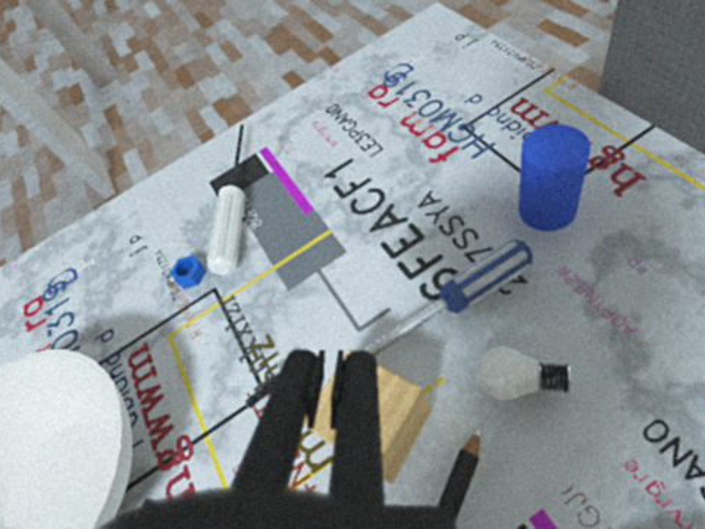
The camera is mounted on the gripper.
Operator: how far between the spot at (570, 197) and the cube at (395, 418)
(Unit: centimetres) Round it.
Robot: That's roughly 15 centimetres.
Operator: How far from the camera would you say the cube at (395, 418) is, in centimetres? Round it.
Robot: The cube at (395, 418) sits about 20 centimetres away.
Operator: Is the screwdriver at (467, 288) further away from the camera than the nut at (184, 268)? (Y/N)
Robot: N
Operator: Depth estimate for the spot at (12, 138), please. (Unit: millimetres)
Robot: Maybe 1754 millimetres.
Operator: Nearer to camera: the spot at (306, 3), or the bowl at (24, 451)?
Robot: The bowl at (24, 451) is closer to the camera.
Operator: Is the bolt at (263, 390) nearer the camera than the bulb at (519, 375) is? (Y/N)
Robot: N
